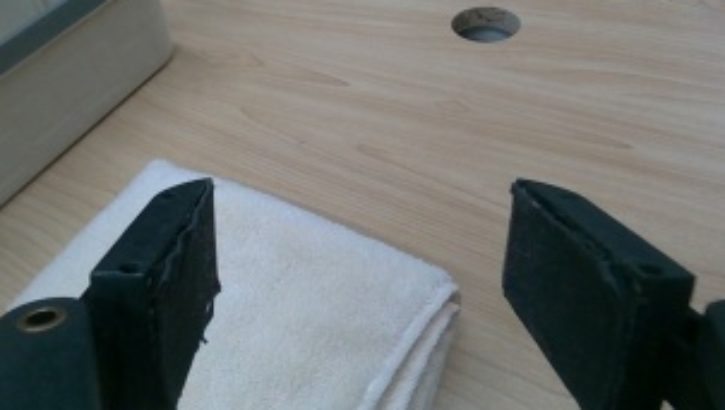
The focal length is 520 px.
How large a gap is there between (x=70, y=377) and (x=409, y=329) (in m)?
0.14

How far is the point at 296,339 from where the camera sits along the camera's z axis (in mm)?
190

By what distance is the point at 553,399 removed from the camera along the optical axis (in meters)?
0.21

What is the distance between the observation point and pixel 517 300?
10.1cm

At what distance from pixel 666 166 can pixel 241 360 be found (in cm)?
24.1

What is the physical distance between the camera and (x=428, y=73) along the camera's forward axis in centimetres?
35.7

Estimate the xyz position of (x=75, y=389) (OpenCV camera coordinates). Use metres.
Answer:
(-0.030, 0.019, 0.052)

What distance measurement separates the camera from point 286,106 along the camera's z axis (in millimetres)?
345

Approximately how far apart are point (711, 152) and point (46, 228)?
0.37 m

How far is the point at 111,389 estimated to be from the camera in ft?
0.23

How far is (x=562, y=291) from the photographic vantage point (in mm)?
86

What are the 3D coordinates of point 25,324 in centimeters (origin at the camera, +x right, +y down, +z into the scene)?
(-4.2, 1.5, 6.1)

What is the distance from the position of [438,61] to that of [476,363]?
8.57 inches

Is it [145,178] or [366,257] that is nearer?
[366,257]

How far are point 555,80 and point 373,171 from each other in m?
0.14

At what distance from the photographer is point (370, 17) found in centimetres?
40.9

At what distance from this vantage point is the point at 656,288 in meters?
0.07

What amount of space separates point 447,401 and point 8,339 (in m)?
0.19

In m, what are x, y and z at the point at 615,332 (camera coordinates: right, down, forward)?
(0.033, 0.017, 0.073)

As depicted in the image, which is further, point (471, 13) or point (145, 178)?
point (471, 13)

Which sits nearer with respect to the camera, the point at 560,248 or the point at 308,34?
the point at 560,248

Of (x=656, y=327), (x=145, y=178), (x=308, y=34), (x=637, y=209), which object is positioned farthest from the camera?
(x=308, y=34)

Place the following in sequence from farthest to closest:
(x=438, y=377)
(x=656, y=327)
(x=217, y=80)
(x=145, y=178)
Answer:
(x=217, y=80) → (x=145, y=178) → (x=438, y=377) → (x=656, y=327)
